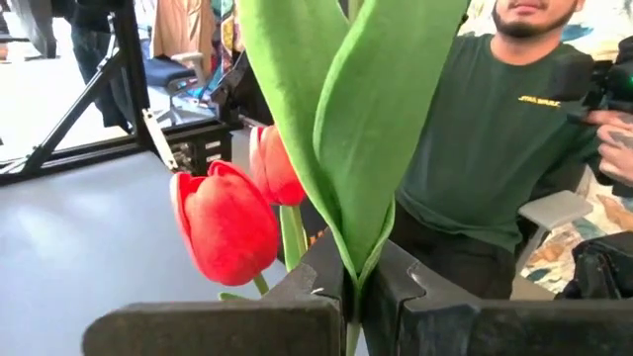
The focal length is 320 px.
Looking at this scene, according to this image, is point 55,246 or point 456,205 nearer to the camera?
point 55,246

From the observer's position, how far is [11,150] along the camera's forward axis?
2.096 ft

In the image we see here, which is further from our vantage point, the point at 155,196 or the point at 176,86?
the point at 176,86

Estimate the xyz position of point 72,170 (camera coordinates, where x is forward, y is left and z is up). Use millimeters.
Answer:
(666, 519, 22)

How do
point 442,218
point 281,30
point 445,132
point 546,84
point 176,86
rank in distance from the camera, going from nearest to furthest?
point 281,30
point 546,84
point 445,132
point 442,218
point 176,86

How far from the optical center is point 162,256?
19.83 inches

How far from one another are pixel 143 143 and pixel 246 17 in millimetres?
811

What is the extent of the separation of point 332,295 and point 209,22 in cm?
314.2

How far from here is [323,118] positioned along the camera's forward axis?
70mm

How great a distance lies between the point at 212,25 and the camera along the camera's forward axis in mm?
2764

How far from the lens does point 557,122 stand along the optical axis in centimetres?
73.1

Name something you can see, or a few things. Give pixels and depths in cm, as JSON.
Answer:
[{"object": "green shirt", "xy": [486, 129], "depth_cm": 79.4}, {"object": "stem", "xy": [357, 288], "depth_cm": 7.9}]

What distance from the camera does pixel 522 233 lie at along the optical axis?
3.090ft

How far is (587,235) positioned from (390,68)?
78.72 inches

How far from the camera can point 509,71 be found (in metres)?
0.744

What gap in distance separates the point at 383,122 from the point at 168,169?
2.453 ft

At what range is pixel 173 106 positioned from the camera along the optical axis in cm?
305.1

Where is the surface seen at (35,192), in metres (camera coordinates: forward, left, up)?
(0.591, 0.531, -0.021)
